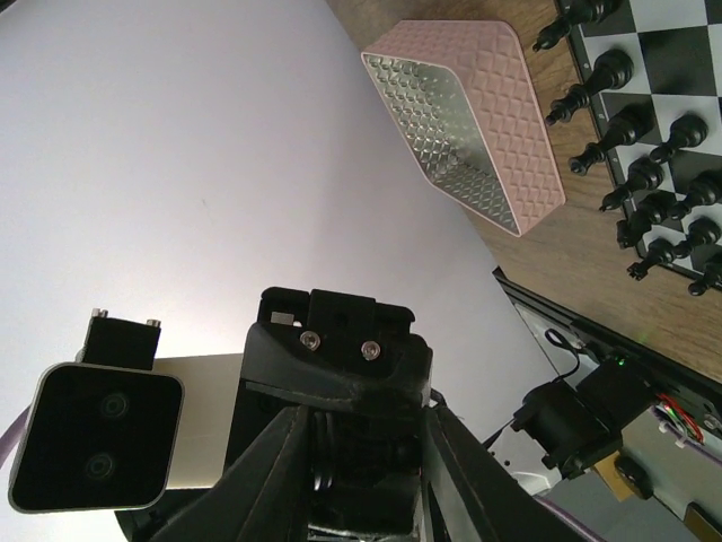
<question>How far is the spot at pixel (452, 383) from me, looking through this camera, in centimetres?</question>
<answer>81.3 cm</answer>
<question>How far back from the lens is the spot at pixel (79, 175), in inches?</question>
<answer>23.9 in</answer>
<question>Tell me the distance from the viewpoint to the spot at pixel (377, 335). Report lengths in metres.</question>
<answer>0.171 m</answer>
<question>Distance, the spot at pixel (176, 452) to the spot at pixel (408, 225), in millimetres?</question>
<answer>597 mm</answer>
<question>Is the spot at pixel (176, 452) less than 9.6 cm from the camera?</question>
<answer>no</answer>
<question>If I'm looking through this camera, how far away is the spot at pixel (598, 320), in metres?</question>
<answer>0.505 m</answer>
